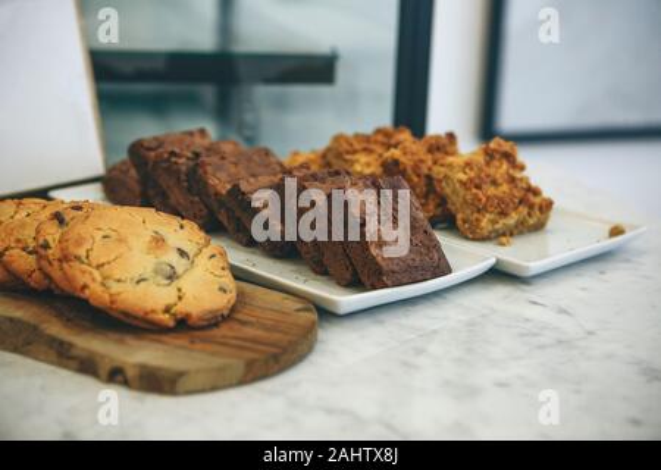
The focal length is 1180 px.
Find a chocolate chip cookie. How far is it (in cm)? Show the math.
Location: (147, 268)
Opposite edges: (59, 238), (235, 297)
Size in pixels = sqrt((235 - 59)^2 + (297 - 238)^2) = 186 px
Physical size: about 9.8 cm
Distance from the camera = focal length * physical size / size in pixels = 1180 * 9.8 / 186 = 62.2 cm
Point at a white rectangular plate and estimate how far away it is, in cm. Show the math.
Location: (310, 281)
Opposite edges: (50, 193), (482, 272)
Size in pixels = sqrt((482 - 50)^2 + (272 - 193)^2) = 439 px
Physical size: about 25.9 cm
Distance from the camera = focal length * physical size / size in pixels = 1180 * 25.9 / 439 = 69.6 cm
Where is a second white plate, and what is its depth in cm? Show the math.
Location: (550, 243)
Opposite edges: (441, 240), (645, 229)
Size in pixels = sqrt((645 - 441)^2 + (240 - 229)^2) = 204 px
Physical size: about 13.6 cm
Distance from the camera = focal length * physical size / size in pixels = 1180 * 13.6 / 204 = 78.7 cm
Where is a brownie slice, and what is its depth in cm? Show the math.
Location: (404, 263)
Opposite edges: (391, 176), (401, 284)
Size in pixels = sqrt((401 - 391)^2 + (284 - 176)^2) = 108 px
Physical size: about 6.2 cm
Distance from the camera = focal length * physical size / size in pixels = 1180 * 6.2 / 108 = 67.7 cm
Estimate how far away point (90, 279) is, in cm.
61.1
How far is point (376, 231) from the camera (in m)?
0.673
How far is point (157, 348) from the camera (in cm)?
59.5
